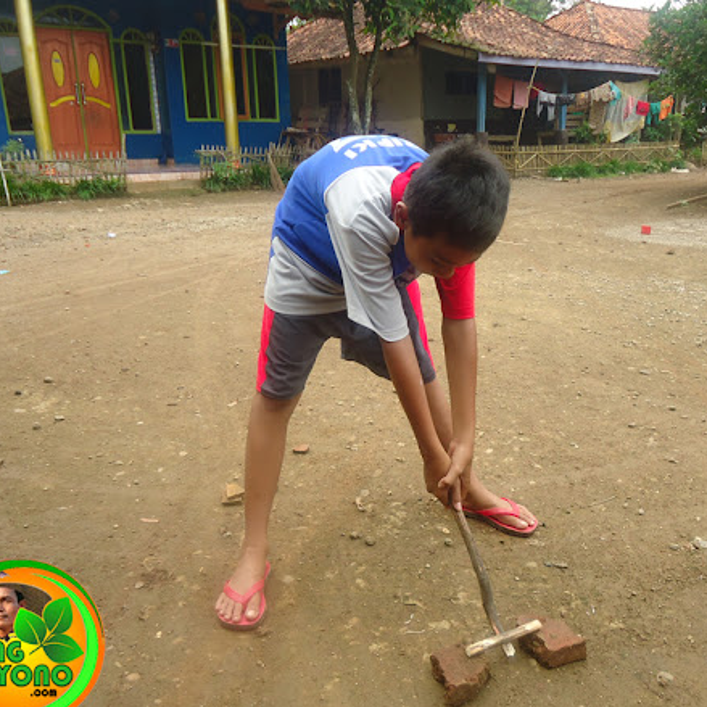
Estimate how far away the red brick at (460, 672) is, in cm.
164.9
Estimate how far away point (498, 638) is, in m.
1.724
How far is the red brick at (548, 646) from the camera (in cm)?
174.5
